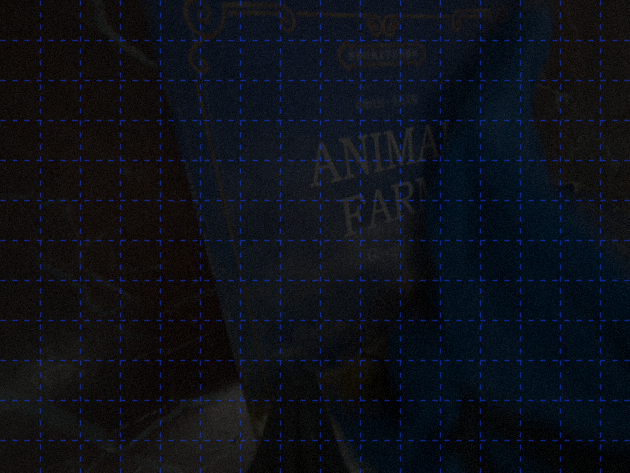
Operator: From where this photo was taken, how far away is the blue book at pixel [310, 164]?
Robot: 9.6 centimetres
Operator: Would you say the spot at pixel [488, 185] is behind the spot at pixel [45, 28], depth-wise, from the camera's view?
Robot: Yes
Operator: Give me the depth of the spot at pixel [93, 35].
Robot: 6.8 centimetres
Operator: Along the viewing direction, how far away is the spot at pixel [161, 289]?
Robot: 8.3 centimetres
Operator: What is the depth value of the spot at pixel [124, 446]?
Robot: 8.4 centimetres
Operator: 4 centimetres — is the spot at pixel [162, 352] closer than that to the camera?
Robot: No
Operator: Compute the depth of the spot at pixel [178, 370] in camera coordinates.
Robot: 8.9 centimetres
